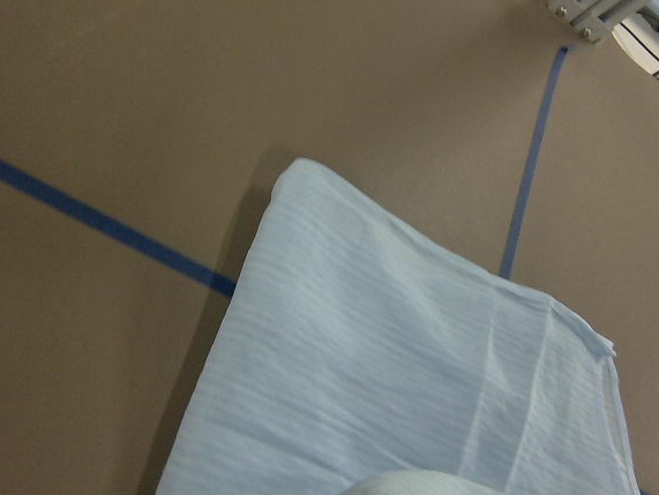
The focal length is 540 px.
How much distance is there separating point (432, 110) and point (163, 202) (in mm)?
219

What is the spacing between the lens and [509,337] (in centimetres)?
38.9

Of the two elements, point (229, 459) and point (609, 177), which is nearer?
point (229, 459)

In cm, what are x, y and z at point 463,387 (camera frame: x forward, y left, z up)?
(36.2, -9.1, -9.5)

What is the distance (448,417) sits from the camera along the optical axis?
0.35 m

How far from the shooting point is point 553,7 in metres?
0.50

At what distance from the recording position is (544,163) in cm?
45.1

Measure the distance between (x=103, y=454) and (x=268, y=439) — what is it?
85 mm

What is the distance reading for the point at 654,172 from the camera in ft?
1.68

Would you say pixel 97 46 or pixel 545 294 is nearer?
pixel 97 46

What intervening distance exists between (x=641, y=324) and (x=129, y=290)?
0.41m

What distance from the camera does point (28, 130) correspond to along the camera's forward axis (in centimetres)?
29.5

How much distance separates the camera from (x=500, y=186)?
0.42 metres

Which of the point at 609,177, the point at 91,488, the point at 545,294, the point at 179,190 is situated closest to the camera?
the point at 91,488

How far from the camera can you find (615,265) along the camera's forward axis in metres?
0.46

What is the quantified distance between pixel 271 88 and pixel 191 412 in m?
0.21

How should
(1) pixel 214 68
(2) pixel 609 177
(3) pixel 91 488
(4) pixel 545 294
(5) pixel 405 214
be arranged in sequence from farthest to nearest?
1. (2) pixel 609 177
2. (4) pixel 545 294
3. (5) pixel 405 214
4. (1) pixel 214 68
5. (3) pixel 91 488

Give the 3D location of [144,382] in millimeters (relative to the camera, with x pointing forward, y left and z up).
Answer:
(287, 98, -72)

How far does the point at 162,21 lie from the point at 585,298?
376 mm

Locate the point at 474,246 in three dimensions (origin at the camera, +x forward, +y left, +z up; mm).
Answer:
(399, -109, 1)

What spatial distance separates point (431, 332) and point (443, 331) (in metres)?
0.01

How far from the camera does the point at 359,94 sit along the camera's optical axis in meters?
0.39

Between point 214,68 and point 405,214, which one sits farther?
point 405,214
